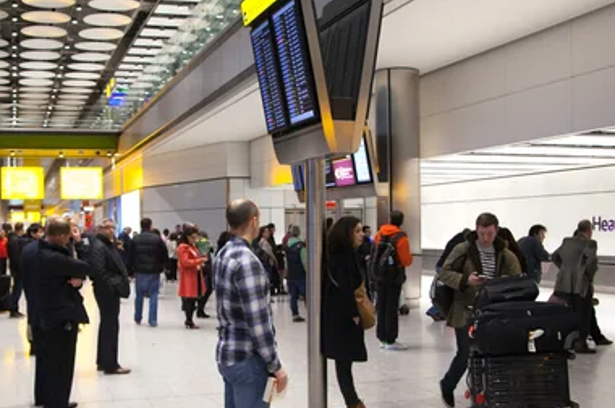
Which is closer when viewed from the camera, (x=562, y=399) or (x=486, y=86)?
(x=562, y=399)

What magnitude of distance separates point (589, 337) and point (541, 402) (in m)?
6.36

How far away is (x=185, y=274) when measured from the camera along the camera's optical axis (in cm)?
1341

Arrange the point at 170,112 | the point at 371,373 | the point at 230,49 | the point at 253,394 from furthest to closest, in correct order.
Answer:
the point at 170,112
the point at 230,49
the point at 371,373
the point at 253,394

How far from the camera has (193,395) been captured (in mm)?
7671

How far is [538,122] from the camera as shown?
1312cm

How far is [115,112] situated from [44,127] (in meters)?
3.82

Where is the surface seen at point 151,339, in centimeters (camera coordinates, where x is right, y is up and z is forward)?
(-224, -194, 1197)

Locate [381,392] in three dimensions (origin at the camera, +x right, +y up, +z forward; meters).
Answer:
(0.69, -1.76, 7.81)

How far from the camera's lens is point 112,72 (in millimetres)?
31670

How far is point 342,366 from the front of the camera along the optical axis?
21.3ft

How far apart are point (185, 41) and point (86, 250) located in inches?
607

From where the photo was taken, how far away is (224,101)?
19.3m

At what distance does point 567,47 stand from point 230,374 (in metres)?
9.86

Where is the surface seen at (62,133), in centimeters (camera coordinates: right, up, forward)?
(-1068, 306, 3655)

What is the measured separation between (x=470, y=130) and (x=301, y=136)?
29.7ft

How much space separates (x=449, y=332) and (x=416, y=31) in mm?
4562

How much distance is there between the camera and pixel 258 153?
26.2 metres

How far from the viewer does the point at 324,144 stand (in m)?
6.23

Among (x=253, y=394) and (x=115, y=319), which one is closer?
(x=253, y=394)

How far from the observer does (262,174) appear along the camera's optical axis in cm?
2563

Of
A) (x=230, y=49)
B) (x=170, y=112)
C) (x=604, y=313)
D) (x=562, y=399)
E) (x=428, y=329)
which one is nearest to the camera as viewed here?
(x=562, y=399)

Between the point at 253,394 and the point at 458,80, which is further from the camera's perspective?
the point at 458,80
